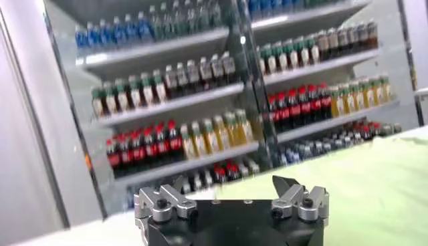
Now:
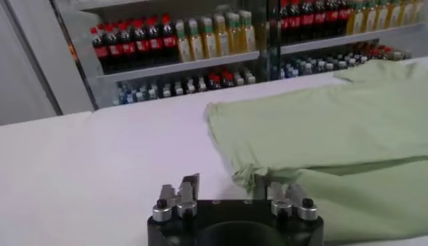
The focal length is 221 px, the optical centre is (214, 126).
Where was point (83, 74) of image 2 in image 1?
[95, 182]
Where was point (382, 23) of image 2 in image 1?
[361, 104]
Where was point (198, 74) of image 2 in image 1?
[204, 169]
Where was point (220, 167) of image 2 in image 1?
out of view
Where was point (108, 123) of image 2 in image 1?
[117, 230]
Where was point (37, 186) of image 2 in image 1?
out of view
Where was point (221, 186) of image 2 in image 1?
out of view
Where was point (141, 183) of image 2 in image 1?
out of view
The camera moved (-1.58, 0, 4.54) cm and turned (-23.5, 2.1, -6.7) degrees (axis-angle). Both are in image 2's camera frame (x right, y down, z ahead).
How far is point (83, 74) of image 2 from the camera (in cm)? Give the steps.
Match in image 1: (95, 182)
Lens distortion: small
With the camera's turn undone = (95, 182) rotated by (23.5, -2.1, 6.7) degrees = (85, 75)
Shift in x = 85 - 83 = 2 px, too small to triangulate
Depth by eye ≈ 107.8 cm
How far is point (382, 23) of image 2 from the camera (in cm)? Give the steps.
Match in image 1: (361, 104)
Lens distortion: small
With the camera's turn undone = (361, 104) rotated by (23.5, -2.1, 6.7) degrees = (373, 25)
Shift in x = 373 - 382 = -9 px, too small to triangulate
Depth by eye ≈ 123.8 cm
